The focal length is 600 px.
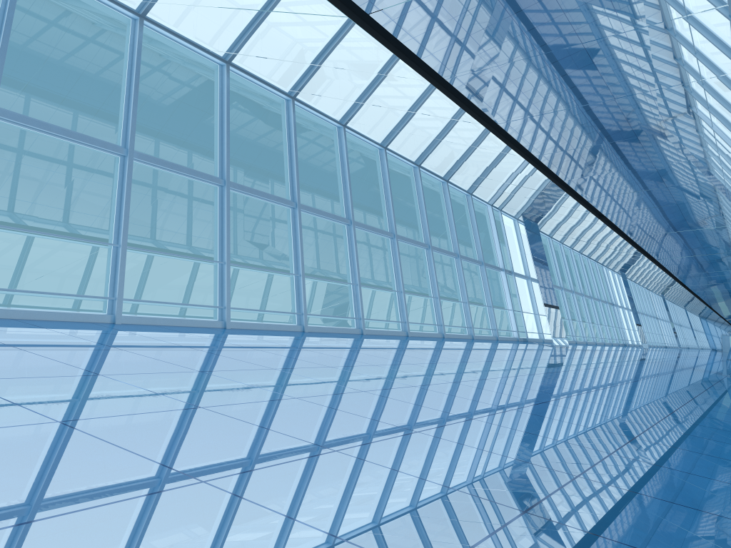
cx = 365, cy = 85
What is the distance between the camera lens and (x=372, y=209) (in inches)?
1619

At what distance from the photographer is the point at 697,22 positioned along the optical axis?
265 inches

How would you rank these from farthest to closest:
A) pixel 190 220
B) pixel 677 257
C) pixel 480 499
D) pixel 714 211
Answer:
1. pixel 190 220
2. pixel 677 257
3. pixel 714 211
4. pixel 480 499

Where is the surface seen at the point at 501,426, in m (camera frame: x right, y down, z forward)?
(1.03, 2.57, 4.56)

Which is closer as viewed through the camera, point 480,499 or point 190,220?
point 480,499

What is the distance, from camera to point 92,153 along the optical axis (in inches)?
2198

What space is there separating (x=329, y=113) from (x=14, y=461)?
10.9 metres

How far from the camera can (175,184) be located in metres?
52.4

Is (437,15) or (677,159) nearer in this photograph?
(437,15)

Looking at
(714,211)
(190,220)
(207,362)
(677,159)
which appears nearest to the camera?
(207,362)

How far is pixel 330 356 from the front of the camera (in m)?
7.50

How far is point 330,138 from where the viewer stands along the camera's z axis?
1850 inches

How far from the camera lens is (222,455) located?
2811 millimetres

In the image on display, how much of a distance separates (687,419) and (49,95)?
61624mm

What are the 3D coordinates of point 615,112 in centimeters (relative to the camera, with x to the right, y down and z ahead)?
(379, 40, 915)

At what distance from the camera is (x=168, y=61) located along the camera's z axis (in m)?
57.3

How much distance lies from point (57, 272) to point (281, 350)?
53.7m

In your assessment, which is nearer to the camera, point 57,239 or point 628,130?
point 628,130

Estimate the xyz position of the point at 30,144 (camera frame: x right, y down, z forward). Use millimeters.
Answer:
(-31469, 5518, 56749)

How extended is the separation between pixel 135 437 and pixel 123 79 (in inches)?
2325

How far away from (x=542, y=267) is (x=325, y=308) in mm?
21185

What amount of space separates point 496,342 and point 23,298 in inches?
1952

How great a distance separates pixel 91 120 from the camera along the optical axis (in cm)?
5691
